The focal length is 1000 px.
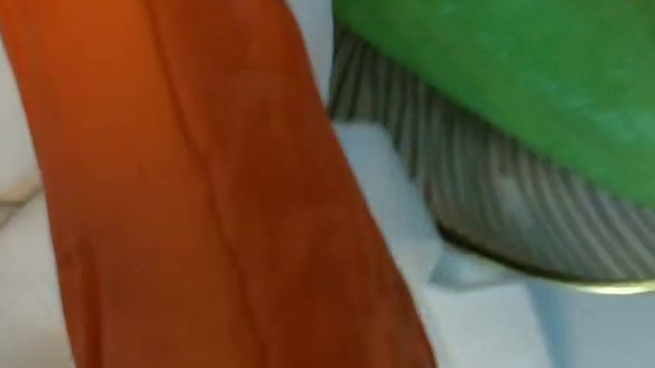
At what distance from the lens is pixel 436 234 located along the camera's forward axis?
24.2 centimetres

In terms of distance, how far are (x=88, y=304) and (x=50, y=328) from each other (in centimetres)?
13.5

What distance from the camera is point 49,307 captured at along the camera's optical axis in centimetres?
22.7

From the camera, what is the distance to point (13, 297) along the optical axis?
227mm

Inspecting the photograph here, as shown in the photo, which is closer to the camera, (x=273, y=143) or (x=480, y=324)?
(x=273, y=143)

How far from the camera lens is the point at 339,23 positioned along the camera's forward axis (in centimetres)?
25.6

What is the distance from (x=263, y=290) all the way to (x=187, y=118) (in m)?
0.018

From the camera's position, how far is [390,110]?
0.259 meters

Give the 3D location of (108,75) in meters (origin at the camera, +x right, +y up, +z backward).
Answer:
(-0.022, 0.011, -0.100)

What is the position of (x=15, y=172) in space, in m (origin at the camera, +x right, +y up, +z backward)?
(-0.076, 0.003, -0.240)

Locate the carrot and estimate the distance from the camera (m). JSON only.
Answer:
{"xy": [215, 236], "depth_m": 0.095}

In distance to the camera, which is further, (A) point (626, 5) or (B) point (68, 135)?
(A) point (626, 5)

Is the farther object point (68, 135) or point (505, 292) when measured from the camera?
point (505, 292)

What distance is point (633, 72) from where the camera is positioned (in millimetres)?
237

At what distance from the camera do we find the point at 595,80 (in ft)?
0.778

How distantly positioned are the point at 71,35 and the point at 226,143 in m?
0.020

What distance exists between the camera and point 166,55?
0.323ft

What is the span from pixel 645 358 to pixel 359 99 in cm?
11.2
